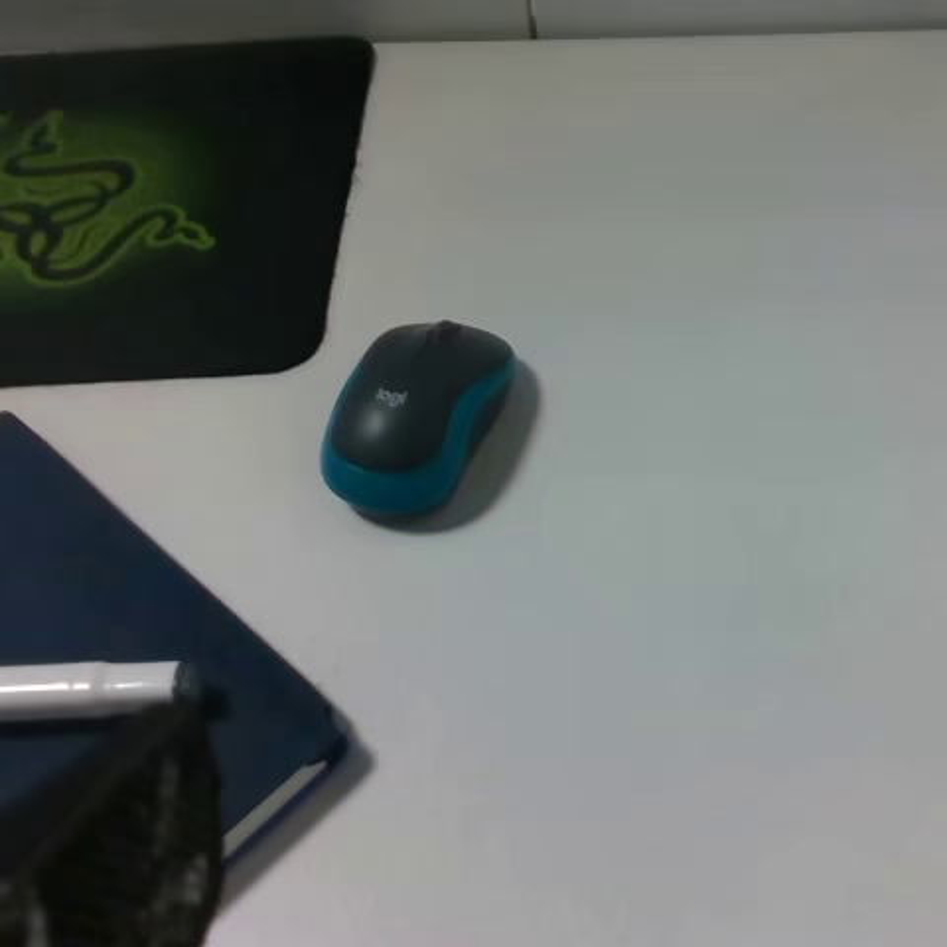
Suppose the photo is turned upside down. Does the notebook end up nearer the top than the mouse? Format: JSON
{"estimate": "yes"}
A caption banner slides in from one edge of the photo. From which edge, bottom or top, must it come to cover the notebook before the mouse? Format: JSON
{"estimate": "bottom"}
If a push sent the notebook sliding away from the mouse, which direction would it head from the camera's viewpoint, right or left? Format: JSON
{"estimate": "left"}
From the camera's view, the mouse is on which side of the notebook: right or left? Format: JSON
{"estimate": "right"}
